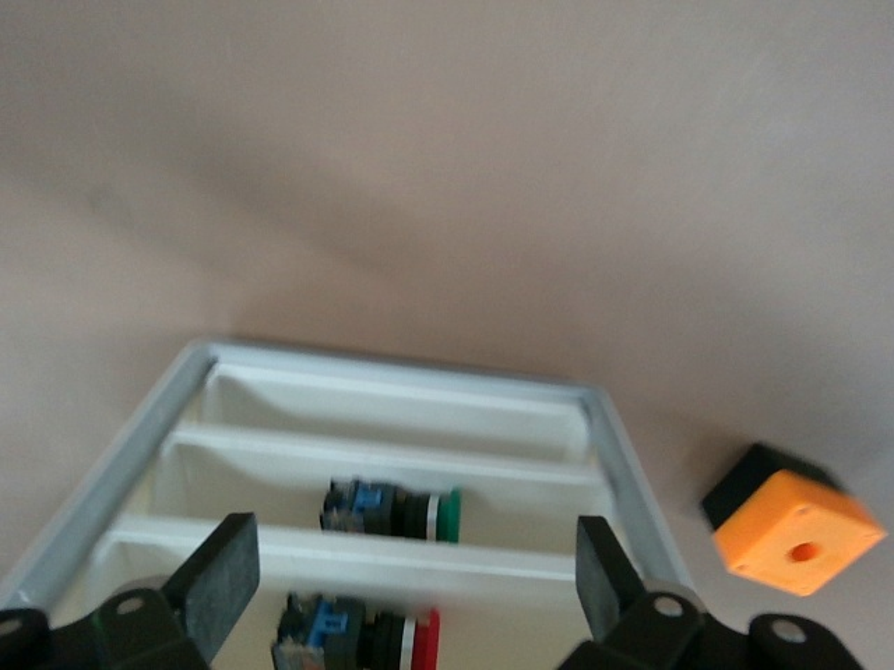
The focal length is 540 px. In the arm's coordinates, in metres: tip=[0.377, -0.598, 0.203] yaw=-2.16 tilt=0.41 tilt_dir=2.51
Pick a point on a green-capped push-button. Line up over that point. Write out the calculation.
Green-capped push-button: at (393, 510)
Where the gripper would land: (440, 278)
Gap right in the image ≈ -0.026 m
Gap up in the image ≈ -0.098 m
Image right, in the arm's axes = (cos(yaw), sin(yaw)) = (cos(-2.16), sin(-2.16)) = (-0.556, -0.831)
Image up, in the arm's axes = (-sin(yaw), cos(yaw)) = (0.831, -0.556)
Move = gap right × image right + gap up × image up = -0.026 × (-0.556, -0.831) + (-0.098) × (0.831, -0.556) = (-0.067, 0.076) m
Target = tip + move = (0.377, -0.598) + (-0.067, 0.076) = (0.310, -0.522) m
Distance to move = √((-0.067)² + 0.076²) = 0.101 m
Already lined up (within 0.02 m)? 0.101 ≥ 0.02, so no
